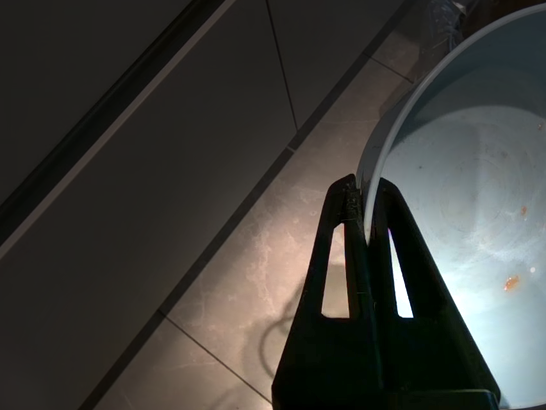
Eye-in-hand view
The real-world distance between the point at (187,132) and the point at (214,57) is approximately 7.4 cm.
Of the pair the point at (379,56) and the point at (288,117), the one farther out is the point at (379,56).
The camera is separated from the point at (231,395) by 64.6 cm.
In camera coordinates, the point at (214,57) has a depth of 36.8 cm.
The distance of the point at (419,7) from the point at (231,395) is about 76.7 cm.
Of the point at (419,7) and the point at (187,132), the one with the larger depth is the point at (419,7).
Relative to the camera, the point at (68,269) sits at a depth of 37.2 cm.
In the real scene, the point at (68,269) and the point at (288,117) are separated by 33.5 cm, point to point.
